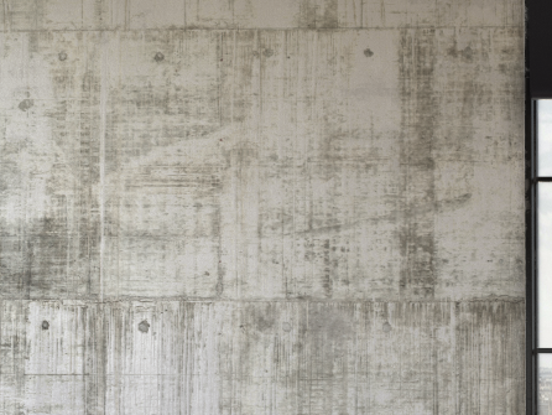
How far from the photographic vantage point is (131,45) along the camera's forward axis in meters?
6.95

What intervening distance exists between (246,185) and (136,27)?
1.19m

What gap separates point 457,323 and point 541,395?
2.19 ft

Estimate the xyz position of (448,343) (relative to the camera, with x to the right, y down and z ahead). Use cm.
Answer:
(102, 80, 639)

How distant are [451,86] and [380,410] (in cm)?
199

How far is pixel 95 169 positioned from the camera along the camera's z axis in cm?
682

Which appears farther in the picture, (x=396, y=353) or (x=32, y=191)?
(x=32, y=191)

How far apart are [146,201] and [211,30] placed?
3.67 feet

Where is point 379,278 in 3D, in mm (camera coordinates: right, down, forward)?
(615, 418, 6509)

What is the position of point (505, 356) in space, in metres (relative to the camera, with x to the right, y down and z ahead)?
(1.35, 0.87, 6.34)

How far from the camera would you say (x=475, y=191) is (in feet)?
21.5

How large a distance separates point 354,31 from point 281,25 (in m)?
0.45

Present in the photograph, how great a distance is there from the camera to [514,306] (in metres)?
6.39

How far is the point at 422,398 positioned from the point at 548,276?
3.48 ft

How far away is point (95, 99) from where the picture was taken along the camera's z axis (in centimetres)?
691

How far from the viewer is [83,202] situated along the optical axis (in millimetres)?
6796

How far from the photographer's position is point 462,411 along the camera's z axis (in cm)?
630

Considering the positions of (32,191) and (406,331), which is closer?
(406,331)

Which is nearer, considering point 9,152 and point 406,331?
point 406,331

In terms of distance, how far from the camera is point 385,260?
6.52m

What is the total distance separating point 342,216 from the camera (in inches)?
260
